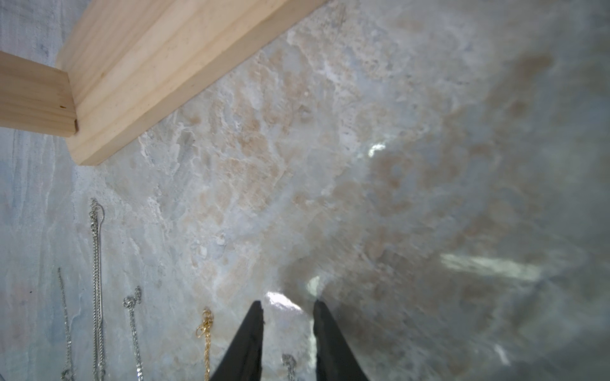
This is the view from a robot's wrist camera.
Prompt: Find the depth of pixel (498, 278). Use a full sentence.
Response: Pixel (498, 278) has a depth from the camera of 6.9 cm.

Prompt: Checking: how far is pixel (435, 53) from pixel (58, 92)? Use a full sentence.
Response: A string stretched from pixel (435, 53) to pixel (58, 92) would measure 24.4 cm.

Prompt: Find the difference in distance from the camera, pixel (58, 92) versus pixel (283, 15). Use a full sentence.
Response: Seen from the camera, pixel (58, 92) lies further off than pixel (283, 15) by about 7.0 cm.

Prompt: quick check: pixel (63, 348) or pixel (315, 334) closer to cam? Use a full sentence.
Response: Of the two, pixel (63, 348) and pixel (315, 334), the one nearest the camera is pixel (315, 334).

